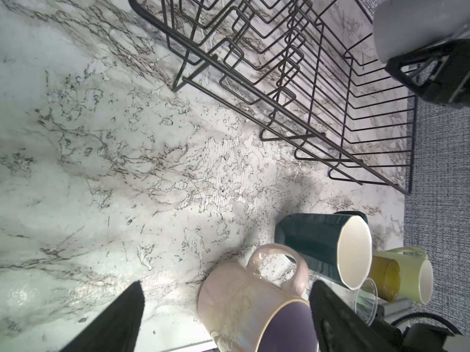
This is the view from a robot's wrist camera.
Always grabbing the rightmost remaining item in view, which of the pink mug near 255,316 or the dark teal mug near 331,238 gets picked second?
The pink mug.
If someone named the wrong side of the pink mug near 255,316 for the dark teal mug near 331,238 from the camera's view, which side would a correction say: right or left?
Right.
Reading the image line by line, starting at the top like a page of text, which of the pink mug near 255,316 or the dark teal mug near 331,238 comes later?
The pink mug.
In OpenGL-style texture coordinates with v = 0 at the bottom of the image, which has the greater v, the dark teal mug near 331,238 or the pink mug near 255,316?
The dark teal mug.
